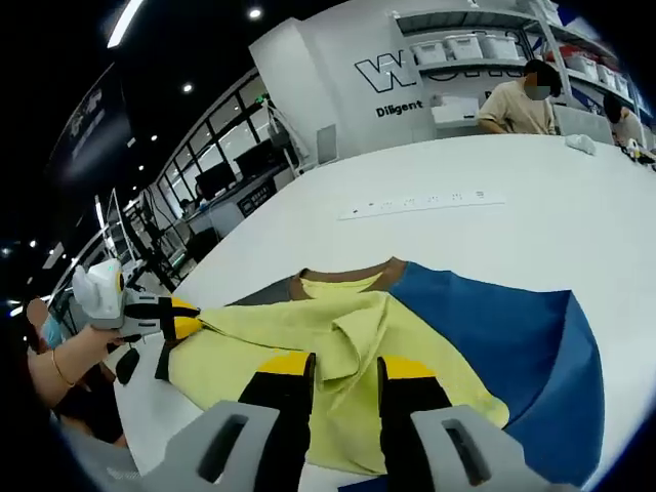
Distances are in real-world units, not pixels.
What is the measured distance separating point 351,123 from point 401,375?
2.660 meters

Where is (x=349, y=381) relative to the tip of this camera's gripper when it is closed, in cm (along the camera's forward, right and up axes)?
(1.2, -0.5, -3.6)

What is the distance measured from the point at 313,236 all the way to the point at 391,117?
2322 mm

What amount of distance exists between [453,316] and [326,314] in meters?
0.118

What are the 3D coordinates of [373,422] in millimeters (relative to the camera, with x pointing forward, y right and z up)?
(113, 23, -112)

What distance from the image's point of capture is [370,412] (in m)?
0.120

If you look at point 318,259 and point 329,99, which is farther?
point 329,99

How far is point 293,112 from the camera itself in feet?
6.688

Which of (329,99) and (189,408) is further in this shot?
(329,99)

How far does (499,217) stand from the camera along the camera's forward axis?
0.233 meters

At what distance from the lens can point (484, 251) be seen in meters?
0.202

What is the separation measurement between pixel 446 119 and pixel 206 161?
4.493 meters

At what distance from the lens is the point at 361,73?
5.797 ft

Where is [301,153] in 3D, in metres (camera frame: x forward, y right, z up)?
(2.263, -0.440, 1.190)

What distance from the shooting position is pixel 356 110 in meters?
2.079

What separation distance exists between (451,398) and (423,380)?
61 mm

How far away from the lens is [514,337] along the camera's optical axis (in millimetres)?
116

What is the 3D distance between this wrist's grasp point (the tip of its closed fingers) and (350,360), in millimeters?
28

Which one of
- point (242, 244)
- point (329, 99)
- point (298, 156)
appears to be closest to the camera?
point (242, 244)

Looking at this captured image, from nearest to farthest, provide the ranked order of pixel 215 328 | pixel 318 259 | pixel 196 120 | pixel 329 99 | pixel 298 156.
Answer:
pixel 215 328
pixel 318 259
pixel 329 99
pixel 298 156
pixel 196 120

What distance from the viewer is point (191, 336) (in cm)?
25.1

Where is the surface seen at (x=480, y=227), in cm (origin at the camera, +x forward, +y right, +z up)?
(23.6, 18.1, 3.8)

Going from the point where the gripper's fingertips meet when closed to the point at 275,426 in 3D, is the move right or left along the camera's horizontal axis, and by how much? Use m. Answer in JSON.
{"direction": "left", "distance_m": 0.031}

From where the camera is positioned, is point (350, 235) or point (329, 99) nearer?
point (350, 235)

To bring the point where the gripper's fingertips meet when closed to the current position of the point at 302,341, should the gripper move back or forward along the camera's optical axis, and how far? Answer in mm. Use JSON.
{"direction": "forward", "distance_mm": 65}

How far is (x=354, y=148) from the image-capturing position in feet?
7.803

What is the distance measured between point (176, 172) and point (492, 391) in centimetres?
624.2
